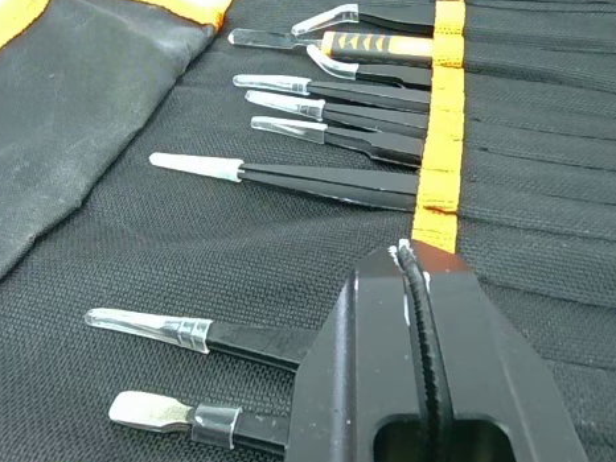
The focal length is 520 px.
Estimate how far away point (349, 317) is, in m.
0.07
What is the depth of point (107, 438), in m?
0.09
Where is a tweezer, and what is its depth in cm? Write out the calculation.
Position in the image: (381, 189)
Opposite edges: (153, 164), (416, 193)
Size in pixels = √((416 − 153)² + (193 − 164)²) = 265 px
Real size ≈ 7.4 cm
Distance from the camera = focal length × real size / size in pixels = 520 × 7.4 / 265 = 14.5 cm
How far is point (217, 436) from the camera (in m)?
0.09
